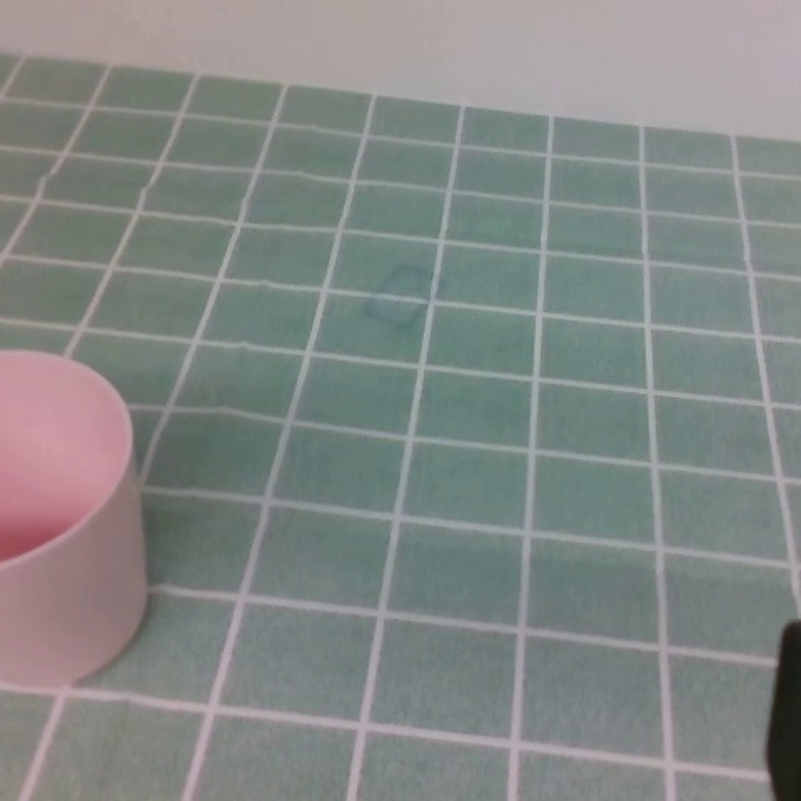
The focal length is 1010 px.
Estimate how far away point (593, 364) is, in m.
0.455
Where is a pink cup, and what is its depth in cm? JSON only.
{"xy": [32, 559], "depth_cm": 27.0}
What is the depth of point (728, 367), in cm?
45.8
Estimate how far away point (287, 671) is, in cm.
34.8
